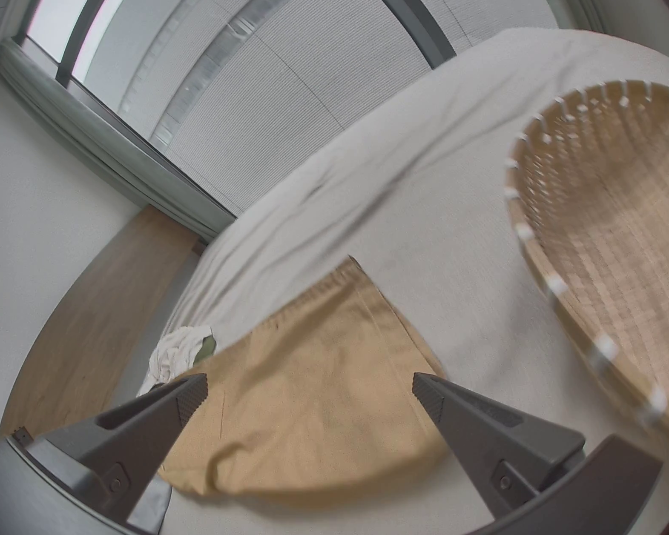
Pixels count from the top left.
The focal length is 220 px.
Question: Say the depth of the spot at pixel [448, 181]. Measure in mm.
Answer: 260 mm

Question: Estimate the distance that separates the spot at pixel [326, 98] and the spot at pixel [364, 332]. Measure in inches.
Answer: 41.1 in

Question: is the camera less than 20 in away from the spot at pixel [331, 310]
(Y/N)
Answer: Y

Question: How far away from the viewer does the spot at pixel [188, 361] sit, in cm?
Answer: 40.2 cm

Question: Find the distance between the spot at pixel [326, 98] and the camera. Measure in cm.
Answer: 84.6 cm

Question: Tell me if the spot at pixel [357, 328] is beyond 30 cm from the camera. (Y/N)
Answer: N

